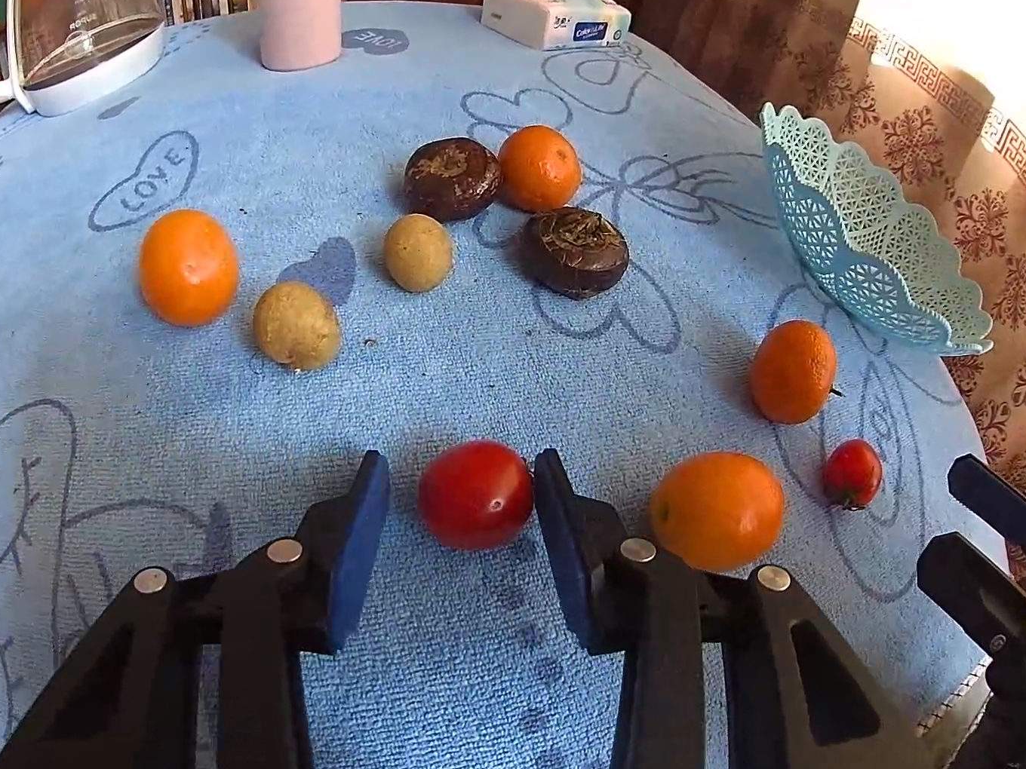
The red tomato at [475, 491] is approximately 1.1in in width.
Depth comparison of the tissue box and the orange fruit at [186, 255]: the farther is the tissue box.
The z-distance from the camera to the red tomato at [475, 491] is 4.0in.
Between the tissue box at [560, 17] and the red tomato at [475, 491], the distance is 15.8in.
